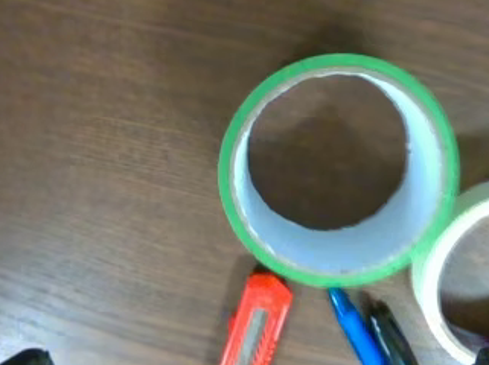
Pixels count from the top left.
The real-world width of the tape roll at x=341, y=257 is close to 88 millimeters.
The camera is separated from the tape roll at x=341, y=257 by 212 millimeters.
